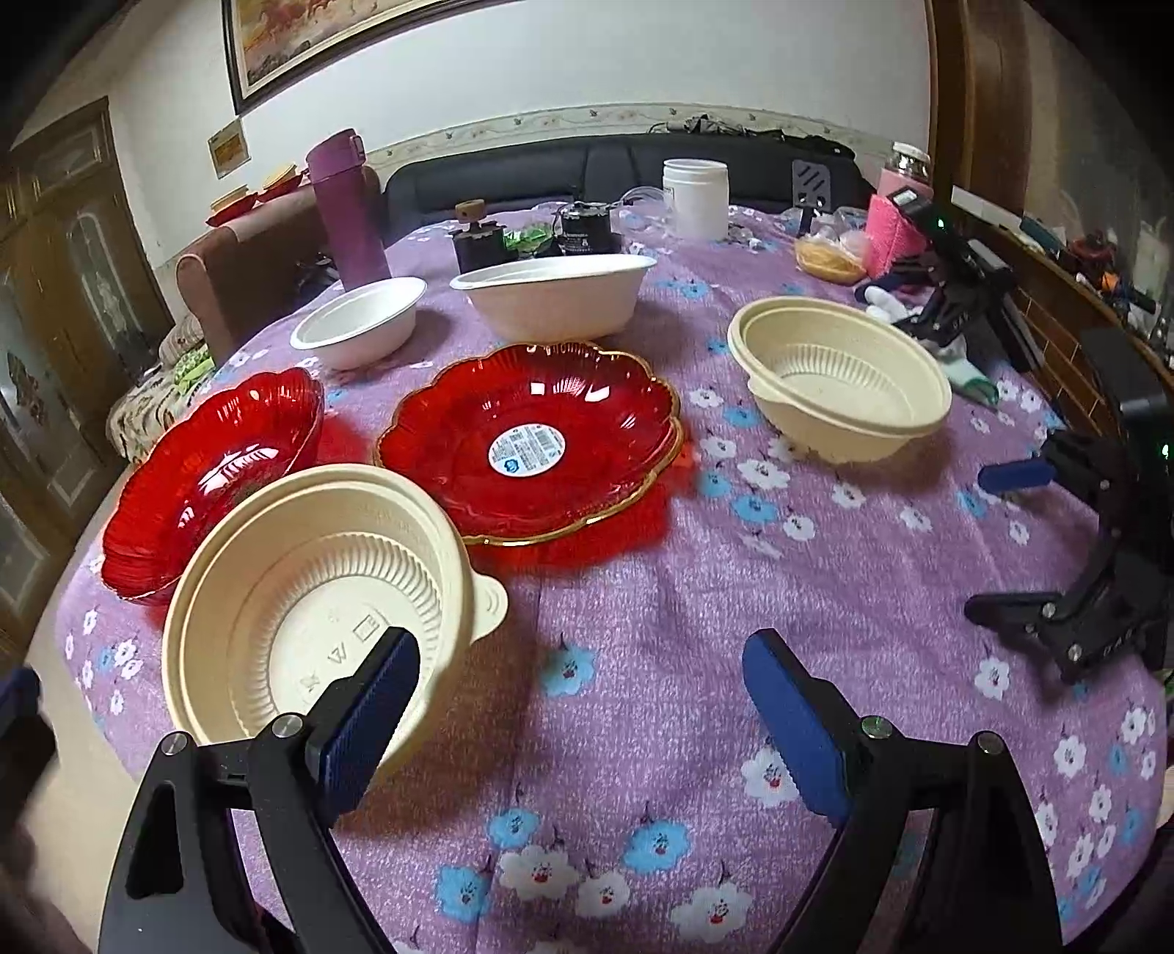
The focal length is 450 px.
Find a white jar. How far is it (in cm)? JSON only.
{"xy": [694, 199], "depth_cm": 44.4}
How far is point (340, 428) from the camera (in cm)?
28.9
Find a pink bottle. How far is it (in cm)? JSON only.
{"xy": [887, 235], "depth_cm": 35.2}
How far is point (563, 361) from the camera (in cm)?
27.9
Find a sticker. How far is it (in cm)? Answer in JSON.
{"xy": [529, 441], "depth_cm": 25.6}
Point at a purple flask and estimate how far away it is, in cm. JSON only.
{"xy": [345, 210], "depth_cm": 37.9}
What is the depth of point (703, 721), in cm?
14.6
